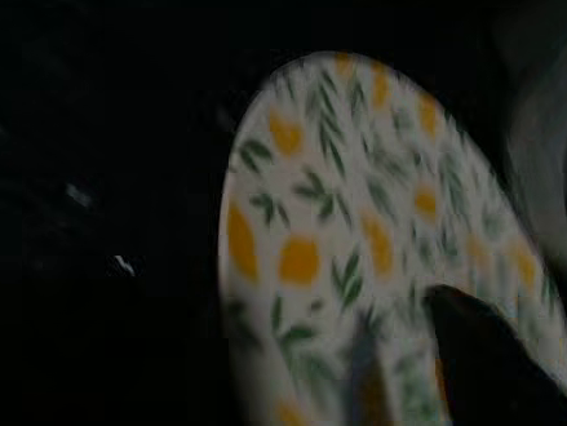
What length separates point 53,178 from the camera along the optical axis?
10.6cm

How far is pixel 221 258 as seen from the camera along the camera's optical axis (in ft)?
0.368

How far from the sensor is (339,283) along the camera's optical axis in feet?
0.475

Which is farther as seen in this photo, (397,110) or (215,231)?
(397,110)

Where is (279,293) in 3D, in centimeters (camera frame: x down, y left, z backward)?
(2.0, 0.1, -12.9)

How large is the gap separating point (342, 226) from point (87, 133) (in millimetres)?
78

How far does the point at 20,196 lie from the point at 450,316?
8.3cm

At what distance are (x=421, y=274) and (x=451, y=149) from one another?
0.266 ft

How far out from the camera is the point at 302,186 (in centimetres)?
14.7

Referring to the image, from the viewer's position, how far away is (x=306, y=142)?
0.157m

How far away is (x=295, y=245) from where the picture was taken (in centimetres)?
13.6

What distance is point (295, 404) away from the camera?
4.58 inches

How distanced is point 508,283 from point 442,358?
0.154 meters

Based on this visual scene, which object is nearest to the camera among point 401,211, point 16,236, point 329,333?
point 16,236

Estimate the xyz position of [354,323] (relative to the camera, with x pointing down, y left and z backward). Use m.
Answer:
(0.030, -0.019, -0.142)

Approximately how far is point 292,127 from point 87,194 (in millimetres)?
65

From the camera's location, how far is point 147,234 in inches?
4.34

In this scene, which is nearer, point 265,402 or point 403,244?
point 265,402

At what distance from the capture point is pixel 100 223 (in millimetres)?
109

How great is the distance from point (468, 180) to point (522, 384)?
0.182 meters

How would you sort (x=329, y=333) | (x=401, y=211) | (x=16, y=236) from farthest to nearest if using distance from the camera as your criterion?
(x=401, y=211), (x=329, y=333), (x=16, y=236)

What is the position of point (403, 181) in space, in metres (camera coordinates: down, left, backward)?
(-0.012, -0.045, -0.200)

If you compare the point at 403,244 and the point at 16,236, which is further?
the point at 403,244
